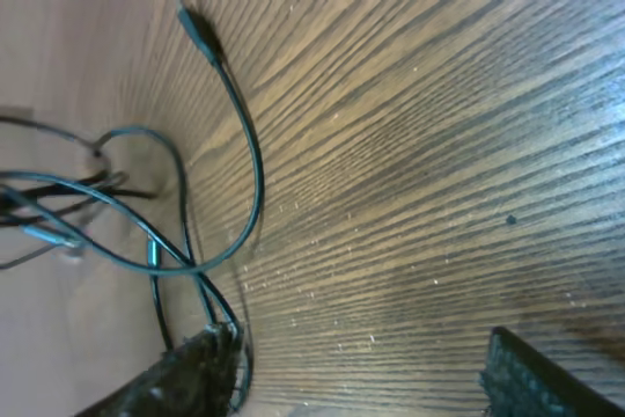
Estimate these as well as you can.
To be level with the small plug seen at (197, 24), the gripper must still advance 17 centimeters.
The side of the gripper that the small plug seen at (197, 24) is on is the left.
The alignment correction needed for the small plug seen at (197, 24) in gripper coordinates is 10 centimeters left and 8 centimeters up.
